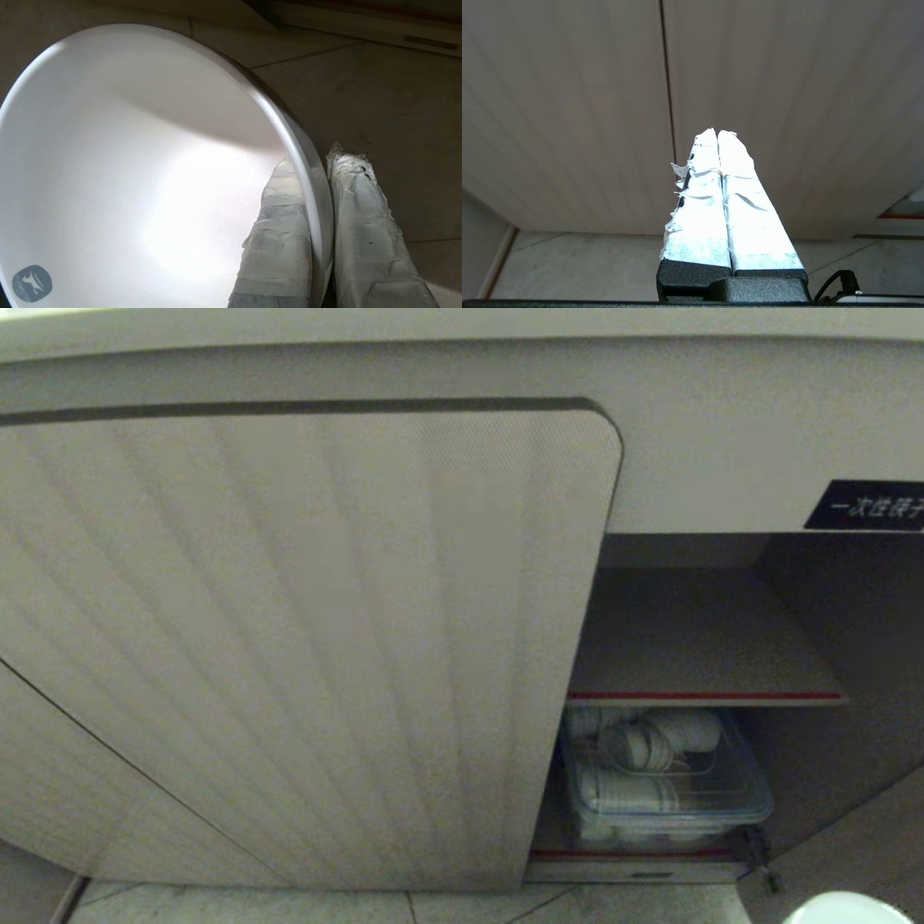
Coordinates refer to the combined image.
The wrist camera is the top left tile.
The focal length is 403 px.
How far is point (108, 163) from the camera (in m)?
0.153
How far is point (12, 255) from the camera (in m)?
0.137
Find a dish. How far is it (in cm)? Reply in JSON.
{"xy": [136, 208], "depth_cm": 15.9}
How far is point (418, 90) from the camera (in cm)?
63.7
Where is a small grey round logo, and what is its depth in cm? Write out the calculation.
Location: (31, 283)
Endpoints: (22, 269), (41, 298)
Size in the image = √((41 − 22)² + (298 − 269)²) = 35 px
True size ≈ 1.2 cm
Distance from the camera = focal length × true size / size in the image = 403 × 1.2 / 35 = 13.8 cm
